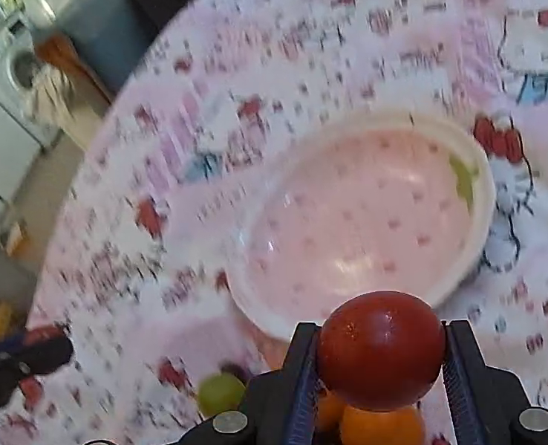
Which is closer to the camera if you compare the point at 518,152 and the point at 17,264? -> the point at 518,152
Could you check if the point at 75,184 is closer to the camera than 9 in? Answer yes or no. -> no
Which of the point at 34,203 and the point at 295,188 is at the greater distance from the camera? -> the point at 34,203
